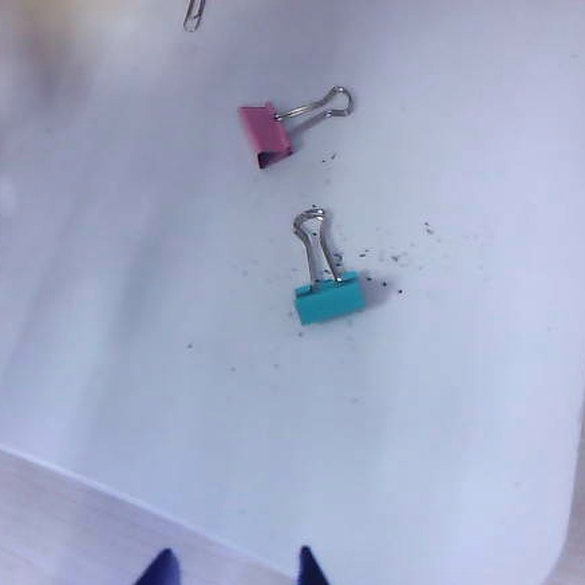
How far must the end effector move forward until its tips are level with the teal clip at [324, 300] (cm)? Around 13.7 centimetres forward.
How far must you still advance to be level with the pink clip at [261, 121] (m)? 0.206 metres in the pointing direction.
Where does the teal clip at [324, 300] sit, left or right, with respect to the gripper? Right, no doubt.
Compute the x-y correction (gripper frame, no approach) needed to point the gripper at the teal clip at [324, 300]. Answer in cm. Move 1.6 centimetres right and 3.2 centimetres down.
